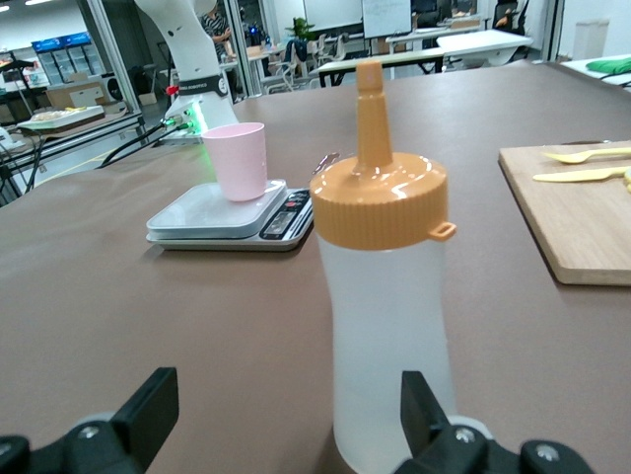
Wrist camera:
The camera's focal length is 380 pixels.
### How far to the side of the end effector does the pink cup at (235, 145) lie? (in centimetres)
left 8.0

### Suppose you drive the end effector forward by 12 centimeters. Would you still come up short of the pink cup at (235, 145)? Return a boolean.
true

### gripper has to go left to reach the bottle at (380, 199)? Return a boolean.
false

